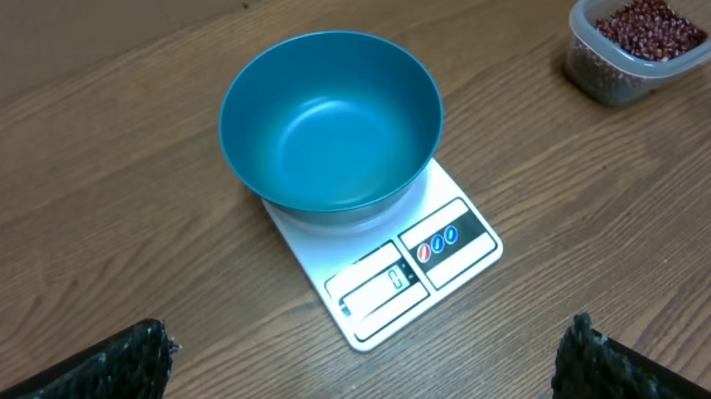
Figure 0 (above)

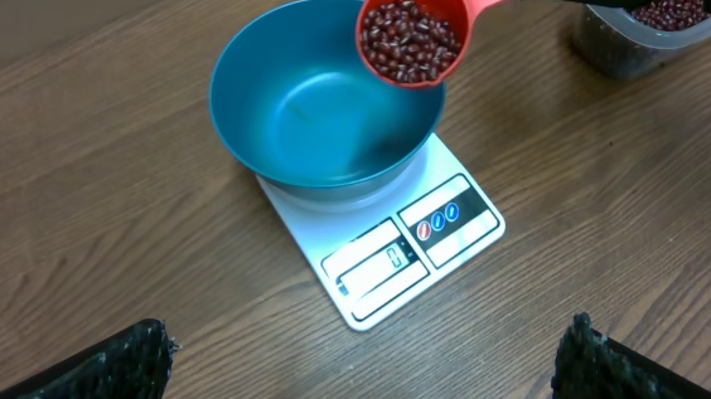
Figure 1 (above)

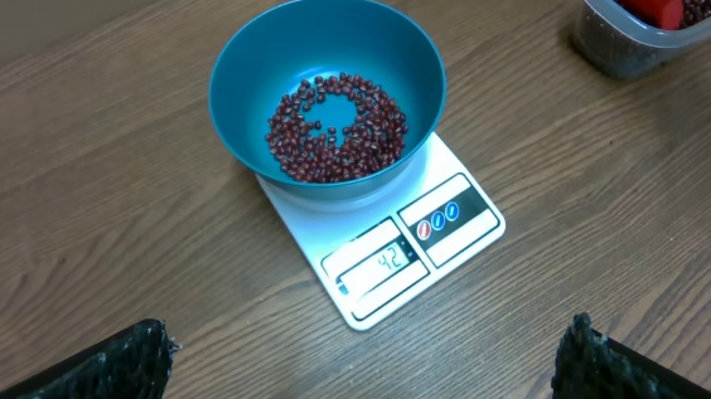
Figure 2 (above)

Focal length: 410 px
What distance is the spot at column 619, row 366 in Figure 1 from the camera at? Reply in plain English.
It's roughly 2.9 inches from the lens.
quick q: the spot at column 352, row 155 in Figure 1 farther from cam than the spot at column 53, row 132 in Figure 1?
No
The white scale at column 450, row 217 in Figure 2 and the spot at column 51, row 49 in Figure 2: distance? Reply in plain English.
Looks like 18.4 inches.
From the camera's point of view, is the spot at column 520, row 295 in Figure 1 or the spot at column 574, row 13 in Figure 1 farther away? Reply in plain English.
The spot at column 574, row 13 in Figure 1 is the more distant one.
